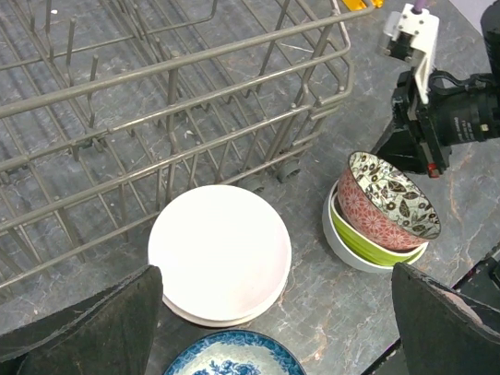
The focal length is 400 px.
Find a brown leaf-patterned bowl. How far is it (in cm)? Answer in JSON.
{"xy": [386, 216], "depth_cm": 36.2}
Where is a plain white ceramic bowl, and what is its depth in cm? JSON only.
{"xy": [220, 252], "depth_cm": 31.2}
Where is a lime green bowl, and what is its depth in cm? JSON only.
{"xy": [373, 252], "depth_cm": 39.3}
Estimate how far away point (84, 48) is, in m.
0.47
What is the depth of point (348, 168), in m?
0.39
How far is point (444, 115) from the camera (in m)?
0.37
